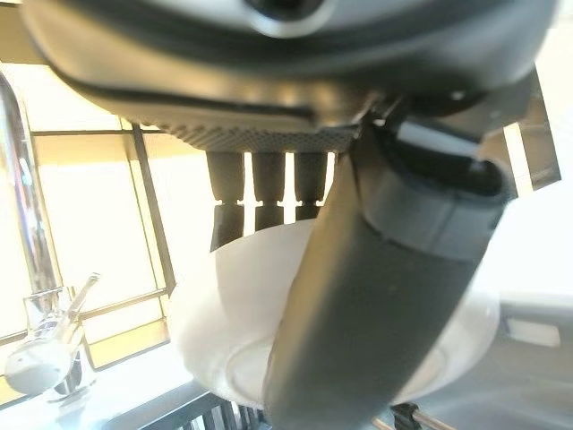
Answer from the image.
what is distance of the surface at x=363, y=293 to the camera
about 6.0 centimetres

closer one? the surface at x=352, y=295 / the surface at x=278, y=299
the surface at x=352, y=295

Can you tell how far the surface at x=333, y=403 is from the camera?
about 8.0 centimetres

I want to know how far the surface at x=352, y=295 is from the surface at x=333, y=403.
about 4.2 centimetres

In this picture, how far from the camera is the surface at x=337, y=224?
about 6.0 centimetres

